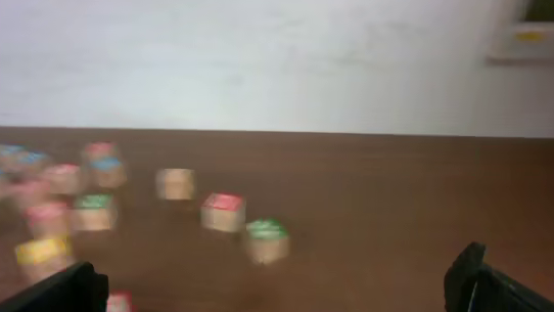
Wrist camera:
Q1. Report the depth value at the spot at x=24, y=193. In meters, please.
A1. 0.383m.

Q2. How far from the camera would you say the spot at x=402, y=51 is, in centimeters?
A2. 55.9cm.

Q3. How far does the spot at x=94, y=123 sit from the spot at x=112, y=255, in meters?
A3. 0.384m.

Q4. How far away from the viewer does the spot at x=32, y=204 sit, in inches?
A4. 15.4in.

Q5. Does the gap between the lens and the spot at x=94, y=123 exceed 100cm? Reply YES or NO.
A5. NO.

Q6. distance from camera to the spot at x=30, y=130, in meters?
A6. 0.618m.

